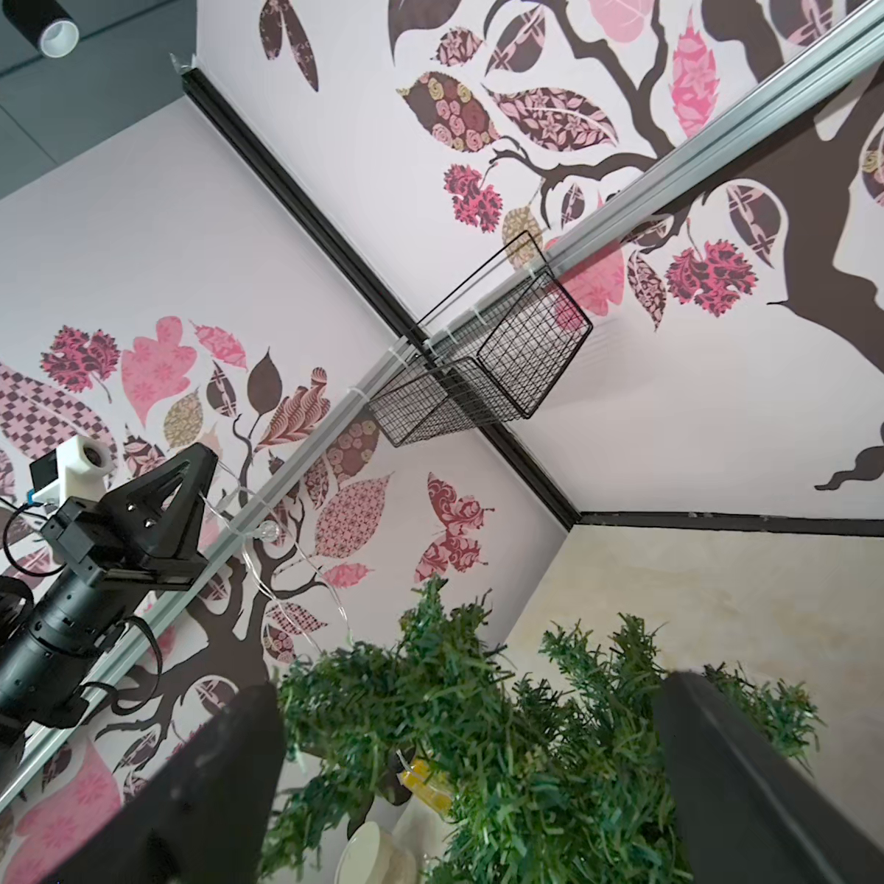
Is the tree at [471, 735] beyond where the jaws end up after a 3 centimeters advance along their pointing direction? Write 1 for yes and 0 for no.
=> 1
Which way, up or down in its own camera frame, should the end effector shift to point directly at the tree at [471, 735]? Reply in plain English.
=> Aiming the end effector at the tree at [471, 735] requires, in the camera image, a move down.
